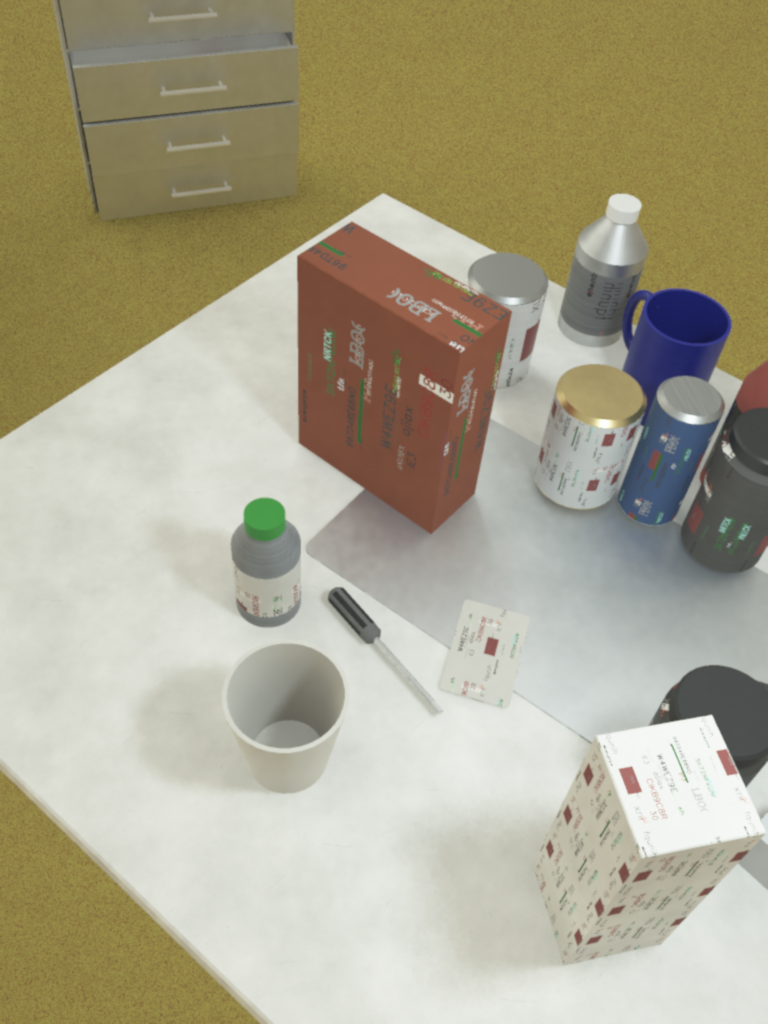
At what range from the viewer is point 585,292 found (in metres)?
0.97

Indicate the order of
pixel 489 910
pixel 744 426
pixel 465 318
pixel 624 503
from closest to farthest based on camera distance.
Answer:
pixel 489 910 → pixel 465 318 → pixel 744 426 → pixel 624 503

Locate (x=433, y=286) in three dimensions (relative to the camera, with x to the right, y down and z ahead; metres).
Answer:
(0.036, -0.165, 0.725)

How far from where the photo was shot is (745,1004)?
2.041 ft

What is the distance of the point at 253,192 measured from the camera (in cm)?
268.4

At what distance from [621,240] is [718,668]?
1.538ft

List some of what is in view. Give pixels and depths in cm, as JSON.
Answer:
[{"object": "card", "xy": [485, 654], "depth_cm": 76.8}, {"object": "bottle", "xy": [604, 275], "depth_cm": 94.3}]

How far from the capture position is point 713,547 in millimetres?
811

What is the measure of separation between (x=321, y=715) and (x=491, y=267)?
443mm

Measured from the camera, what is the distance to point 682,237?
2.73m

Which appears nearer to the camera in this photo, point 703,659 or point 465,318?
point 465,318

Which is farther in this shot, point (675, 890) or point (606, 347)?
point (606, 347)

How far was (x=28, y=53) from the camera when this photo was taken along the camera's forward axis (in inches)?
123.99

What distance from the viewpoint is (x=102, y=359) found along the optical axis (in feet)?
7.50

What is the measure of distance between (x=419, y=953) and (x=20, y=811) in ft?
3.84

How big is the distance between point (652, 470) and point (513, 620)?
0.17m

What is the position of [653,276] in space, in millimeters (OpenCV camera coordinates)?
(710, -621, 2613)

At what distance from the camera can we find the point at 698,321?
3.031ft
